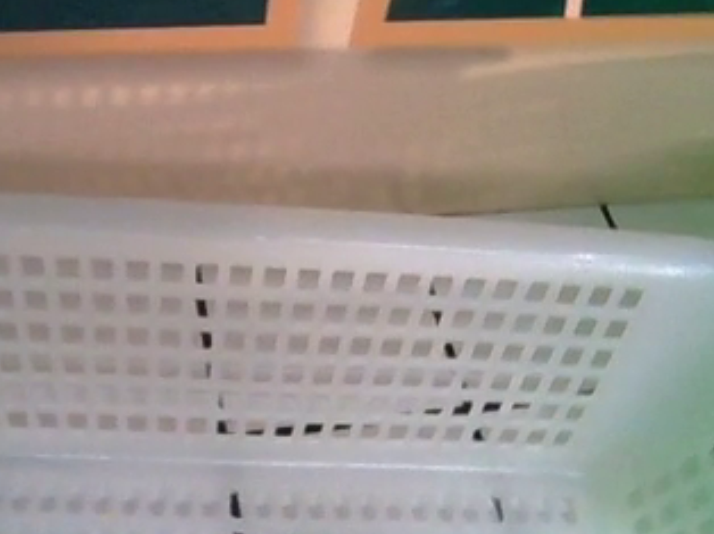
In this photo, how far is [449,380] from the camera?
0.32 meters

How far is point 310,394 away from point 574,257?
103 mm

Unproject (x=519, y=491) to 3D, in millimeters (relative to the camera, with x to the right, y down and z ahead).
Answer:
(60, 84, 340)

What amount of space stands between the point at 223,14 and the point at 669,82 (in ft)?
0.62

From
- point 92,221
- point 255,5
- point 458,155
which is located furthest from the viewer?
point 458,155

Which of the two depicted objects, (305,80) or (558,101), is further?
(558,101)

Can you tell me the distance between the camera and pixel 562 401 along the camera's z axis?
329 mm

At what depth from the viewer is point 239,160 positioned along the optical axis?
35.5 centimetres

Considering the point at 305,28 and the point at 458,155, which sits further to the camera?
the point at 458,155

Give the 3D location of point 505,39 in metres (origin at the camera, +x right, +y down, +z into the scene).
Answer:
(0.055, -0.084, 0.343)

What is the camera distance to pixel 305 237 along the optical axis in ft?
0.88

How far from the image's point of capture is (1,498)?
30.2cm

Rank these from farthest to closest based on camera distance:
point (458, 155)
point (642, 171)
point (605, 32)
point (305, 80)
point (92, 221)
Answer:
point (642, 171) → point (458, 155) → point (605, 32) → point (305, 80) → point (92, 221)

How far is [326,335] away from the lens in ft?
0.98

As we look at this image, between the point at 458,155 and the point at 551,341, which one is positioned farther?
the point at 458,155

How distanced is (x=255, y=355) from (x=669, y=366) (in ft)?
0.45

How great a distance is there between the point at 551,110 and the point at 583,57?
2.5 cm

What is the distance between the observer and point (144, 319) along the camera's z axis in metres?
0.28

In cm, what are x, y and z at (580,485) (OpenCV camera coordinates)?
(8.3, 8.2, 34.3)

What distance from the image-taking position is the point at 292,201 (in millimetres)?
386

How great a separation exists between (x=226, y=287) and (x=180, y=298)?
0.052 ft

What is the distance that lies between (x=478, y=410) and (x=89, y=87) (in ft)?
0.59

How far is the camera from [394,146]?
0.37 m
